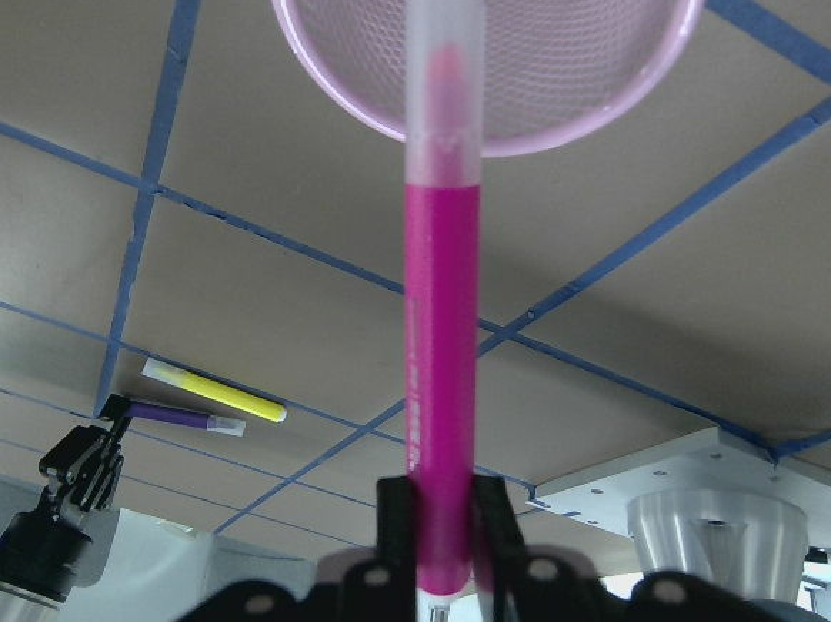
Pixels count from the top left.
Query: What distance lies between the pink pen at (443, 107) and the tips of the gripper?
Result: 97mm
